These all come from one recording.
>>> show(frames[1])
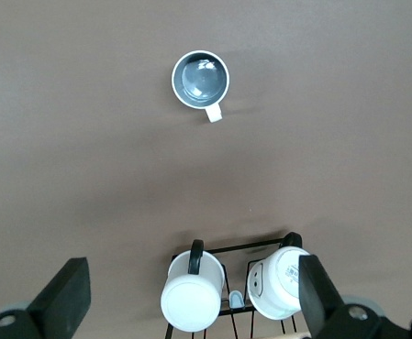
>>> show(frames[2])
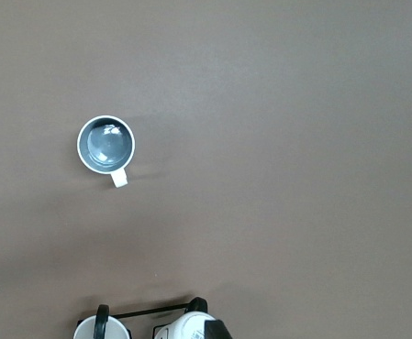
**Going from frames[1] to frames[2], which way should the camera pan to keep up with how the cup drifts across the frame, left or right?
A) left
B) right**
A

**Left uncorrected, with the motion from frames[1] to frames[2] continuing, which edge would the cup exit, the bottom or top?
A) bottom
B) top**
A

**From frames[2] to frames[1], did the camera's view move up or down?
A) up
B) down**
B

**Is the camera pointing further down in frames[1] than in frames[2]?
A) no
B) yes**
B

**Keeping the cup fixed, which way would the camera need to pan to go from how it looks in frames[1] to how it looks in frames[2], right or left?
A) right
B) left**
A

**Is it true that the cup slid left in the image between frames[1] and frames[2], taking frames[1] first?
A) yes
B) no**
A

